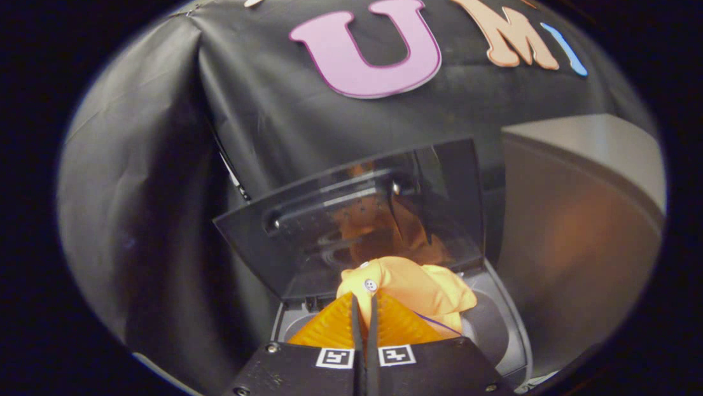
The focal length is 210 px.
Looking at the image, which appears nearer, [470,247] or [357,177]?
[357,177]

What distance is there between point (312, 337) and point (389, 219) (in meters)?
0.173

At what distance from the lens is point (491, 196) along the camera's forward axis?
18.10 inches

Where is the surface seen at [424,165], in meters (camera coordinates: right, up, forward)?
(0.073, 0.039, 0.202)

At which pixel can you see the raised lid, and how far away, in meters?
(362,212), 0.229 meters

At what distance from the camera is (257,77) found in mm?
353

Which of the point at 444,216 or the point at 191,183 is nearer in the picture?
the point at 444,216

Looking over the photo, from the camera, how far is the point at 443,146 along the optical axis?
0.193 metres

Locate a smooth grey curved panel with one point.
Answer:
(581, 225)

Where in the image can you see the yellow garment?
[418,289]

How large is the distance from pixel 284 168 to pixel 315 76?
24.3 centimetres

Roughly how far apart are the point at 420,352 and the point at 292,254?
234 mm

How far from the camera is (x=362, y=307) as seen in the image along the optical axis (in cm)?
11.3

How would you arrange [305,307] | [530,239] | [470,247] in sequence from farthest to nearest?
[305,307], [470,247], [530,239]

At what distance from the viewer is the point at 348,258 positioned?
0.863 ft

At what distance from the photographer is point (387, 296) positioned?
4.75 inches

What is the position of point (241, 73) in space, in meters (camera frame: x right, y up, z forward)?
(-0.250, 0.318, 0.332)

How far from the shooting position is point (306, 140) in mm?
445

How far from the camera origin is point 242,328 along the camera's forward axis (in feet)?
1.008

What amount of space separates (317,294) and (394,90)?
46.6cm

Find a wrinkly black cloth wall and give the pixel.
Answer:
(165,161)
